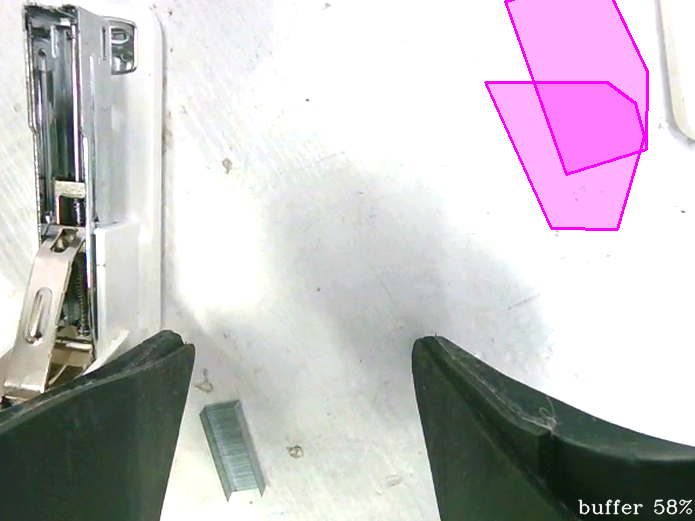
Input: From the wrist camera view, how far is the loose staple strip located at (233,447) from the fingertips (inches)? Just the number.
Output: 2.0
